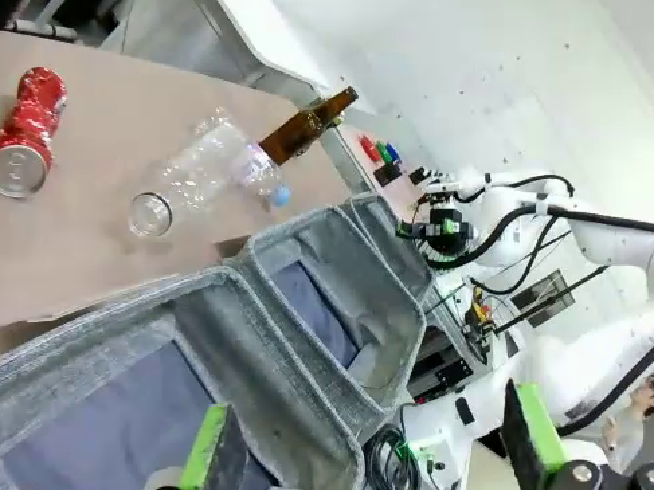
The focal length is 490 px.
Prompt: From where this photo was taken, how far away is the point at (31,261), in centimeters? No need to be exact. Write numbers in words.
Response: thirty-three centimetres

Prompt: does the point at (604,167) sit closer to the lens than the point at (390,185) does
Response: no

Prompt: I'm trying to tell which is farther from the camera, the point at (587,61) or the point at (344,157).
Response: the point at (587,61)

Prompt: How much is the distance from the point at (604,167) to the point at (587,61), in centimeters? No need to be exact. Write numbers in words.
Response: seventy-eight centimetres

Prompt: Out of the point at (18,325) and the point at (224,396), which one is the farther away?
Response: the point at (224,396)

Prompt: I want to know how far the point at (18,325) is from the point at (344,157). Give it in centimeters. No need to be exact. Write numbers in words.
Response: one hundred seventy-eight centimetres

